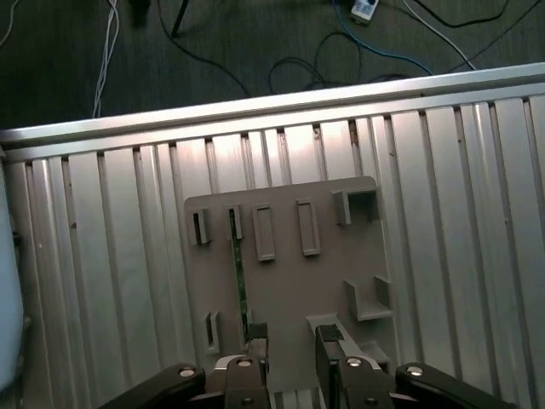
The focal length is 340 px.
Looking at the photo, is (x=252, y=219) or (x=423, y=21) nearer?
(x=252, y=219)

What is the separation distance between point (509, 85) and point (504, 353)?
29.8 centimetres

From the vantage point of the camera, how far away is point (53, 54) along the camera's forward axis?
1.238 meters

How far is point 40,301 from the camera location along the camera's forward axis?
0.362m

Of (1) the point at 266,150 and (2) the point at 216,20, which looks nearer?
(1) the point at 266,150

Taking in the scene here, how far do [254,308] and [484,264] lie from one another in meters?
0.257

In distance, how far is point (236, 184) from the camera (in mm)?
368

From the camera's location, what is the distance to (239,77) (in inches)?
48.18

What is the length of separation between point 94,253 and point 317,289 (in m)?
0.243

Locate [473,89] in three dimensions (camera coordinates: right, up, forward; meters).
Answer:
(0.228, 0.135, 0.377)

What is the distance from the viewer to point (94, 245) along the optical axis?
0.364m

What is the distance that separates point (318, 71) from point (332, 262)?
1041 mm

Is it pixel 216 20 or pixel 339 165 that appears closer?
pixel 339 165

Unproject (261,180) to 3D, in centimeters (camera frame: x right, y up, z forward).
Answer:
(-1.0, 3.2, 36.8)

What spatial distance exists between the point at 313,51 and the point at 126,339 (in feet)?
3.836

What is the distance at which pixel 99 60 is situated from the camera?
1231mm

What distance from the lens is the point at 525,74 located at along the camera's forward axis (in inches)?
14.64

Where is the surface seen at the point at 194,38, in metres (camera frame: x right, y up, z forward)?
(-0.280, 0.624, 1.226)

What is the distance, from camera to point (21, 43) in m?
1.242

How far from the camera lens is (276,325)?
1.174 feet

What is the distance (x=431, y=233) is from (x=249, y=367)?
1.050ft
